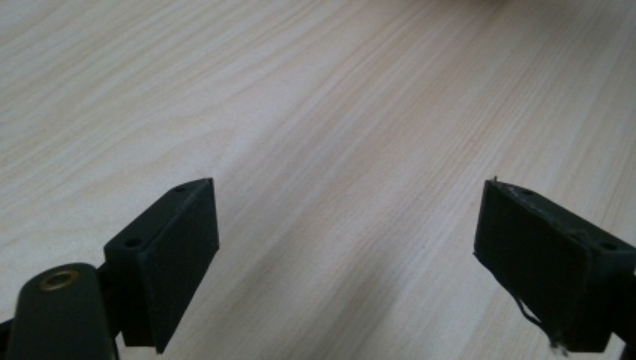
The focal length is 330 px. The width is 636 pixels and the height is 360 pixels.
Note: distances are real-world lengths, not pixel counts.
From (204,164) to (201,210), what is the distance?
0.060m

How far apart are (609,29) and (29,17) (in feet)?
1.162

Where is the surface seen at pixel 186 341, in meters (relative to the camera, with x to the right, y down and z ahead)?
(-0.046, 0.056, 0.113)

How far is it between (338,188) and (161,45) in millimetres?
117

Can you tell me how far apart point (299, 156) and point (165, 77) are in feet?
0.252

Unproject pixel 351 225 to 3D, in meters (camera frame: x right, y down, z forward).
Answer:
(0.014, 0.019, 0.140)

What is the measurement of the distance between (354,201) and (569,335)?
0.088 metres

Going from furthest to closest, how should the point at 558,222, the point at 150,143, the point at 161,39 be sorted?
the point at 161,39 → the point at 150,143 → the point at 558,222

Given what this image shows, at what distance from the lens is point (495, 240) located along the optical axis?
8.9cm

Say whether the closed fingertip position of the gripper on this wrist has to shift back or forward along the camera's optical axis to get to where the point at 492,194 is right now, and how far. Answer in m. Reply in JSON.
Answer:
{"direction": "back", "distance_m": 0.024}

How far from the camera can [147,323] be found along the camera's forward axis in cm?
6.4

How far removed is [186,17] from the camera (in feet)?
0.578

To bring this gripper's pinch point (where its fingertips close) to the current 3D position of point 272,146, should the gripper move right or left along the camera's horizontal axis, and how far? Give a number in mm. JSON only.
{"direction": "left", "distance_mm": 31}

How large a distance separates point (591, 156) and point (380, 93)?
120mm

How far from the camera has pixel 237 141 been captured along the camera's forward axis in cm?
14.9

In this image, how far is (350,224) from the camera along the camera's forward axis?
5.50 inches

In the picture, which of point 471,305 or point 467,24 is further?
point 467,24

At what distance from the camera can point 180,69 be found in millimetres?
161

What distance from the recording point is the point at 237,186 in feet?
0.458

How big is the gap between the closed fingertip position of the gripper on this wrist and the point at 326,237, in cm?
2.8

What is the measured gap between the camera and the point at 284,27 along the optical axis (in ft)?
0.601

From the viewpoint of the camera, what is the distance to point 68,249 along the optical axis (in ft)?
0.393

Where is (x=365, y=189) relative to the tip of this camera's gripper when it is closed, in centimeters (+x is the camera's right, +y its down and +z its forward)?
(1.2, -0.3, 3.4)

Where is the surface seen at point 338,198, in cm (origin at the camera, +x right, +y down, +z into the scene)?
(0.9, 0.8, 14.4)

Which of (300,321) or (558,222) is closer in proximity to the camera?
(558,222)

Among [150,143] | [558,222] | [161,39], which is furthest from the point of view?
[161,39]

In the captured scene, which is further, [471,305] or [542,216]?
[471,305]
